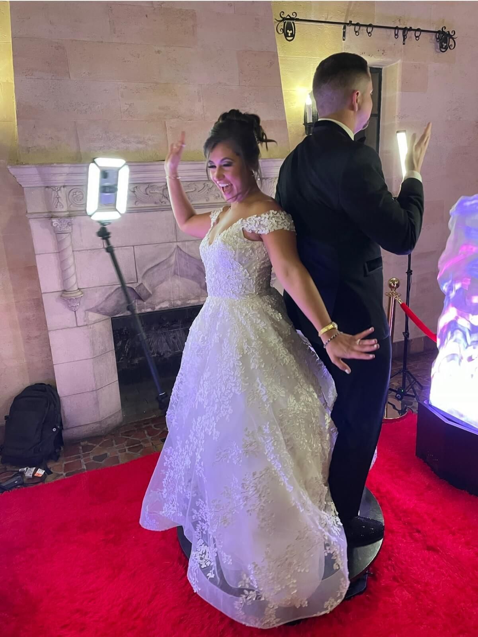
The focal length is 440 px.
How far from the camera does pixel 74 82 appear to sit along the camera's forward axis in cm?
277

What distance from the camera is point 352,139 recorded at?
149cm

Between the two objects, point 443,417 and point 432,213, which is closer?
point 443,417

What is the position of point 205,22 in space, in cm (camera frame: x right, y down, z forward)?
(-23, -201, 300)

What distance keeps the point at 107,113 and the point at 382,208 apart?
2.23 metres

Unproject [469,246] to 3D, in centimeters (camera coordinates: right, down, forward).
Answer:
(108, -34, 206)

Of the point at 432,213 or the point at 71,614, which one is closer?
the point at 71,614

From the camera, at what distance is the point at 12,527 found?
2.25m

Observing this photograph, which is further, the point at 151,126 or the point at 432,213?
the point at 432,213

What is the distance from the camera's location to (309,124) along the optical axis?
351cm

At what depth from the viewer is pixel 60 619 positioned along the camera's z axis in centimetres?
171

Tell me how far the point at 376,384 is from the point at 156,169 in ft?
6.96

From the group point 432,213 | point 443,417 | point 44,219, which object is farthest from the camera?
point 432,213

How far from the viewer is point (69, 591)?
184cm

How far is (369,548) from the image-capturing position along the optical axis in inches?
73.3

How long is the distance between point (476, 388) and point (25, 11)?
3298 millimetres

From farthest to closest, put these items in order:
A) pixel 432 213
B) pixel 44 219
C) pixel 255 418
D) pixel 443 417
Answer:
1. pixel 432 213
2. pixel 44 219
3. pixel 443 417
4. pixel 255 418

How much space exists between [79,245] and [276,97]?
1782 millimetres

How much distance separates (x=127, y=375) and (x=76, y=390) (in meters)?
0.68

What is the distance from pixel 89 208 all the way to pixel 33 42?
3.77 feet

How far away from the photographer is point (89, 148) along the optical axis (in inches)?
112

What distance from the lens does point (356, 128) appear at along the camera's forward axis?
1562mm

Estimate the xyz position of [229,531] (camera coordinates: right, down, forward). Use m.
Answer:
(-0.04, 0.75, 1.55)
